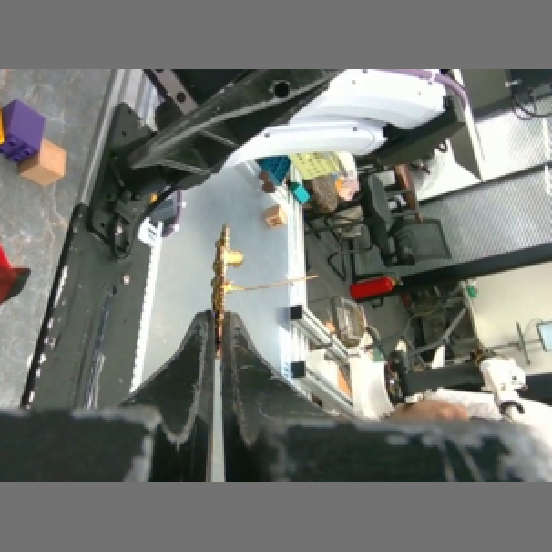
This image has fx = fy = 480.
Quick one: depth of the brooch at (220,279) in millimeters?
roughly 147 mm
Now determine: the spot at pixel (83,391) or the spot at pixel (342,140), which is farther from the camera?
the spot at pixel (342,140)
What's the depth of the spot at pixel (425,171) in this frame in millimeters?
roughly 4561 mm
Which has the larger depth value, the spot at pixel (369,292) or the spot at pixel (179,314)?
the spot at pixel (369,292)
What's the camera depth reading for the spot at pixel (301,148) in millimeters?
roughly 518 mm
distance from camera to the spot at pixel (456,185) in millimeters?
roughly 4424 mm
